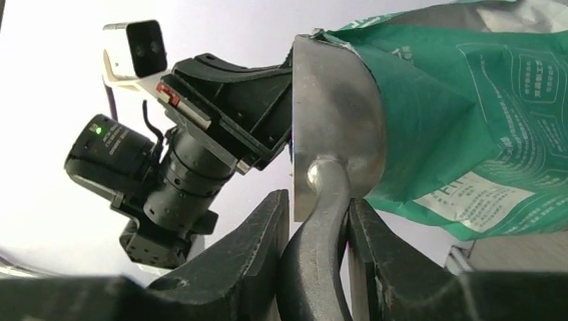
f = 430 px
Prompt: Quick one: depth of pixel (112, 64) (centimetres)?
Response: 35

Prompt: Distance of pixel (264, 26) from the lens (centimetres)?
Response: 79

Prompt: I need to know if pixel (186, 218) is closer than 70 centimeters to the camera. Write 1 for yes and 0 for no.
Response: 1

Prompt: What's the difference between how far pixel (203, 43) is and how far pixel (227, 279) is from the camera (centimetres)?
Response: 72

Prompt: What's the straight distance from pixel (264, 26) over to pixel (186, 218) (centimetres)?
Response: 49

Prompt: Quick check: how far is pixel (140, 148) from pixel (227, 279) (centimetres)?
Response: 32

Prompt: Give me the depth of pixel (140, 148). Measure in centimetres.
Response: 38

Prompt: what depth is pixel (162, 180) at
Measure in centimetres.
Response: 38

